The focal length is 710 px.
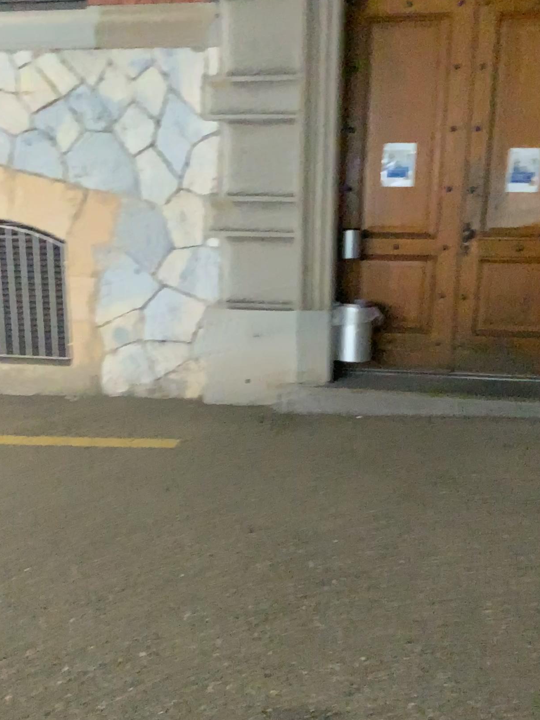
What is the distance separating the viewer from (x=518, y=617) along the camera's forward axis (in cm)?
261

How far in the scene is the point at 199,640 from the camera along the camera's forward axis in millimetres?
2532

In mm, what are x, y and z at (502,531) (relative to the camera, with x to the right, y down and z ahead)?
(1066, 786, 3249)

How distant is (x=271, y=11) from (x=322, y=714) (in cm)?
430

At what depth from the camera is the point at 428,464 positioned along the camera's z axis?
405 centimetres

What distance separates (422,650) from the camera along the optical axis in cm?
244

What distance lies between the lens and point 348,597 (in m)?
2.78

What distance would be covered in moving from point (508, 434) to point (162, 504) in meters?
2.24

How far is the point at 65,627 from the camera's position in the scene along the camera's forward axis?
2639 mm

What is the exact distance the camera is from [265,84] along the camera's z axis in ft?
15.8

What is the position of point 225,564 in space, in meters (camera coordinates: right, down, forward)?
(-0.19, 0.88, 3.05)

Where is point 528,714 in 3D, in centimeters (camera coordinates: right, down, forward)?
(78, 107, 214)

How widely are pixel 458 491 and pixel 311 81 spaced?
110 inches

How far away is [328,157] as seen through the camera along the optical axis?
478 cm

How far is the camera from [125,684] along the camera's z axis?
2317 mm

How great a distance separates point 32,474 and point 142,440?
2.45 ft

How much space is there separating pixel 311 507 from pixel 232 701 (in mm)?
1413

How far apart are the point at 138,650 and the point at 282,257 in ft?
10.1
